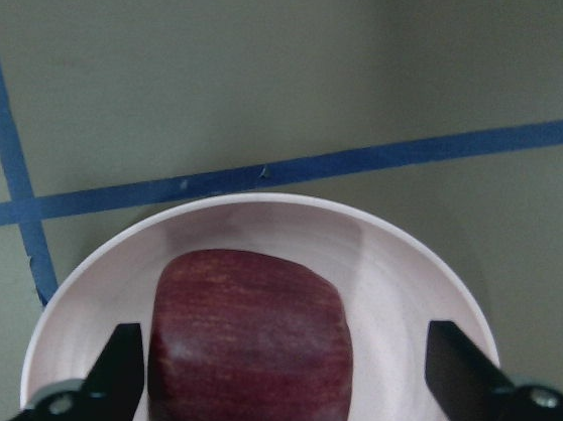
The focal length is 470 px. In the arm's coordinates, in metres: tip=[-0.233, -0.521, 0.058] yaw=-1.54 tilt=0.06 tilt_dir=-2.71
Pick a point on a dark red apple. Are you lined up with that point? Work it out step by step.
Dark red apple: pixel (251, 358)
Where the gripper would land: (283, 335)
Gap right in the picture ≈ -0.011 m
Gap up in the picture ≈ 0.005 m (measured parallel to the ground, though from here the point appears below the landing spot)
Picture right, in the arm's axes = (cos(yaw), sin(yaw)) = (cos(-1.54), sin(-1.54)) = (0.031, -1.000)
Picture up, in the arm's axes = (-sin(yaw), cos(yaw)) = (1.000, 0.031)
Move = gap right · picture right + gap up · picture up = -0.011 · (0.031, -1.000) + 0.005 · (1.000, 0.031) = (0.005, 0.011) m
Goal = tip + move = (-0.233, -0.521) + (0.005, 0.011) = (-0.228, -0.510) m
Length of the move = √(0.005² + 0.011²) = 0.012 m
Lined up (within 0.02 m)? 0.012 < 0.02, so yes
